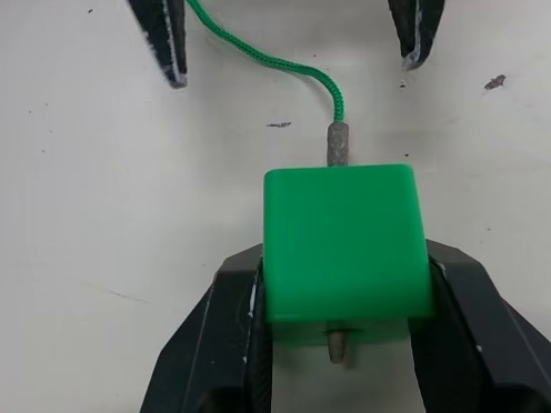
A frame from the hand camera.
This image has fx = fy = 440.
Going by depth from the camera, is point (417, 110) the nearer one relative to the green block at (344, 242)? no
Give me the depth of point (427, 374). Answer in mm. A rough figure will do. That's 74 mm.
Could you work out the distance between the green block at (344, 242) and point (427, 374)? Answer in mm. A rough figure will do. Somewhere around 28 mm.
Does point (437, 188) or point (181, 380) sit farther from the camera? Point (437, 188) sits farther back.
Can you tell me whether point (283, 39) or point (359, 335) is closer to the camera? point (359, 335)
what is distance between point (283, 39) and point (417, 110)
Answer in mm. A rough figure will do. I get 45 mm.
Point (279, 110) is how far from the camera? Answer in mm. A rough figure will do. I'd estimate 121 mm.
